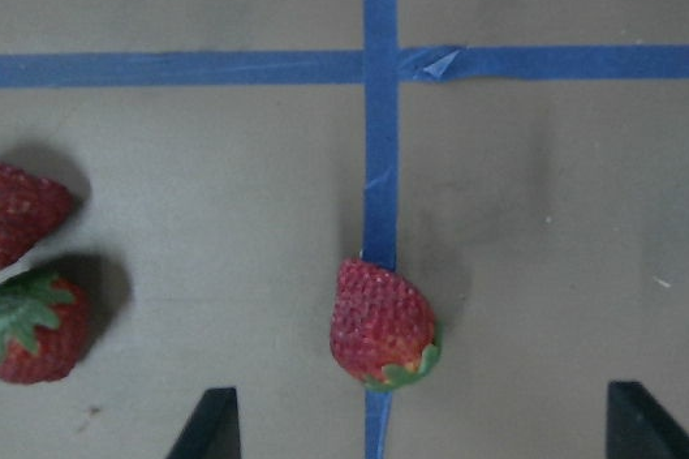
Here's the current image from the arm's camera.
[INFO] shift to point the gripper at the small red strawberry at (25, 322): left by 4.2 inches / up by 0.7 inches
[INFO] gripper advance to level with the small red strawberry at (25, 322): 0.2 inches
